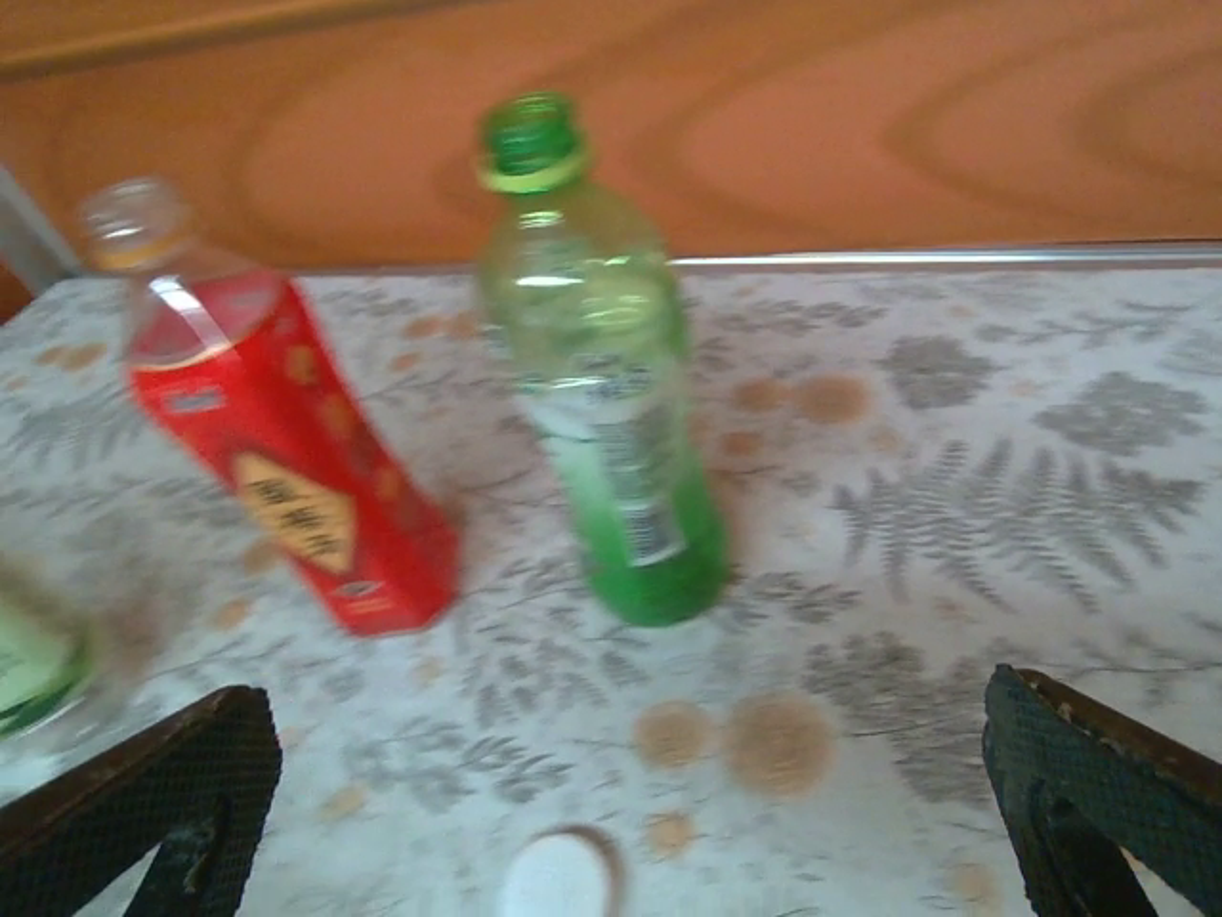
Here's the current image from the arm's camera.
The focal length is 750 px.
Input: If the red bottle at pixel (287, 478) were shoved to the right across the picture, would it head toward the middle or the edge?
Output: The middle.
Input: Dragging the mouse pointer from the red bottle at pixel (287, 478) to the white cap at pixel (558, 877) in this image, which way would it move, right or left?
Output: Right.
